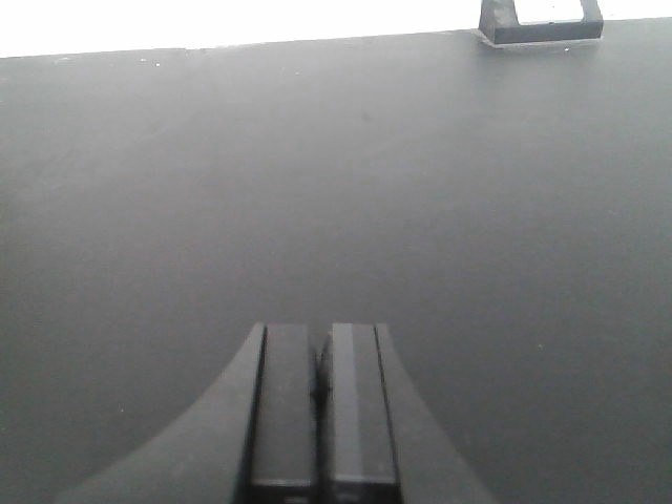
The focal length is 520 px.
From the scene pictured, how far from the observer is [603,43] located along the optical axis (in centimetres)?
72.6

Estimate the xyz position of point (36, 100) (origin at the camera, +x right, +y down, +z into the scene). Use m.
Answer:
(-0.363, -0.162, 0.660)

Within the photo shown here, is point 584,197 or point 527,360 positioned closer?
point 527,360

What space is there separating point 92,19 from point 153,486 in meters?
0.903

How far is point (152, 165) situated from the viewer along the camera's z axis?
0.494 m

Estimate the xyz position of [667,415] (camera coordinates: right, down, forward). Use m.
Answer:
(0.157, 0.085, 0.237)

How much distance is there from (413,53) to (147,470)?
74.8 cm

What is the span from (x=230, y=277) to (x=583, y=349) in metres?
0.214

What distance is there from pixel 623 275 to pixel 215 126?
0.410 meters

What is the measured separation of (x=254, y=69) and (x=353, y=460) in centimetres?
70.2

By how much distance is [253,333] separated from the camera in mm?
113

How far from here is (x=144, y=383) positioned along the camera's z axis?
273 millimetres

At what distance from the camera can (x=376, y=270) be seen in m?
0.342

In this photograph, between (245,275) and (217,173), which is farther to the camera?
(217,173)

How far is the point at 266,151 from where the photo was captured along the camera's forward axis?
19.89 inches

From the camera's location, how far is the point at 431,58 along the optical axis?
2.351 ft

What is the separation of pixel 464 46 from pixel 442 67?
108mm

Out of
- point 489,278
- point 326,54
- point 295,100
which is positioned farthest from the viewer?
point 326,54

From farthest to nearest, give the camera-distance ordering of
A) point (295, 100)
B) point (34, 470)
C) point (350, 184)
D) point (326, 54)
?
point (326, 54) → point (295, 100) → point (350, 184) → point (34, 470)

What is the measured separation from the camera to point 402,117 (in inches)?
21.69

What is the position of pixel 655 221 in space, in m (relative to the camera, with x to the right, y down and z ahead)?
(0.237, -0.005, 0.373)

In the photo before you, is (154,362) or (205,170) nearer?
(154,362)

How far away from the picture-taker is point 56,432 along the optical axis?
25.3 cm
